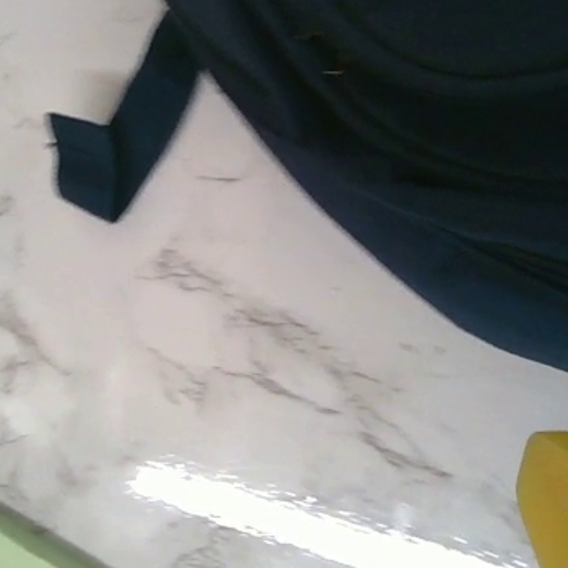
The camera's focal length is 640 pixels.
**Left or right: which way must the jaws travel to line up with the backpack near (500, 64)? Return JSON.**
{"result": "right"}

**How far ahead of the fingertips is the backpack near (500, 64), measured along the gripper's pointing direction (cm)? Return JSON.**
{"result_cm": 5.5}

